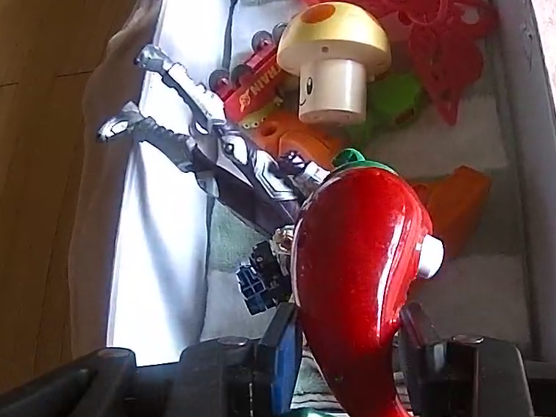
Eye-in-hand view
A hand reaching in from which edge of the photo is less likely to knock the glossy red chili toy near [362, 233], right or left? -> left
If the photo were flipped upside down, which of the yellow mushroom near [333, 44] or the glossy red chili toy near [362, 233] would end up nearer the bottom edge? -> the yellow mushroom
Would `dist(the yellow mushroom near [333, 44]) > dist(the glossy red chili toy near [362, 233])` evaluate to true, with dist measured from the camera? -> yes
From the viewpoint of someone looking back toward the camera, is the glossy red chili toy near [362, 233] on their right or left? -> left
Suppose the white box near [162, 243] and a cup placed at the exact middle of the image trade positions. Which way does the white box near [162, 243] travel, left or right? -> right
